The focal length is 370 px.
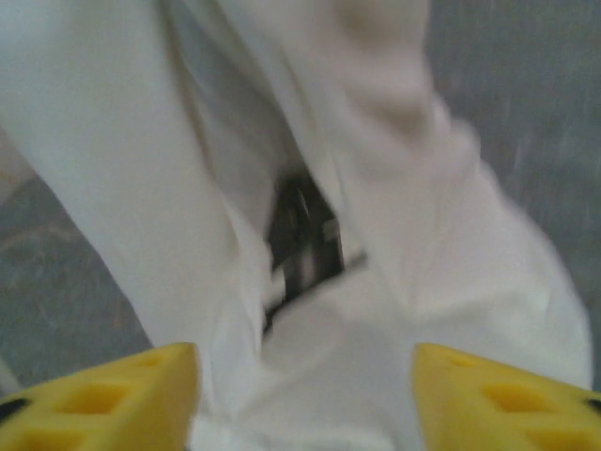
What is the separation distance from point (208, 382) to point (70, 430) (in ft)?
0.68

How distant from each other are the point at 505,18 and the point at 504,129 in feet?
0.61

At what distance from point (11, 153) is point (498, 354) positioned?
721 mm

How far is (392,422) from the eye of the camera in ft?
0.70

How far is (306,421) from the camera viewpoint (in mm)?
224

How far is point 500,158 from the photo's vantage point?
306mm

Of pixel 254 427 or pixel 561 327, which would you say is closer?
pixel 561 327

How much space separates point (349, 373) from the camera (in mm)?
231

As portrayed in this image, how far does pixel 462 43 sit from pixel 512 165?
195 mm

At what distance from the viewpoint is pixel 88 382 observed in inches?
2.81

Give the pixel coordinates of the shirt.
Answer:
[376,311]

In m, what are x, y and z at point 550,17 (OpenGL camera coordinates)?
(0.266, 0.221, -0.393)

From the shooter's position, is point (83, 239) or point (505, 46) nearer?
point (505, 46)

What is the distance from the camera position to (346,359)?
23.5 cm

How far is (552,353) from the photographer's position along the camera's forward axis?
0.19 meters

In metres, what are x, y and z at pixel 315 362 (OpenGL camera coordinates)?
(0.008, -0.090, -0.237)

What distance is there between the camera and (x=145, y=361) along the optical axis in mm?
80
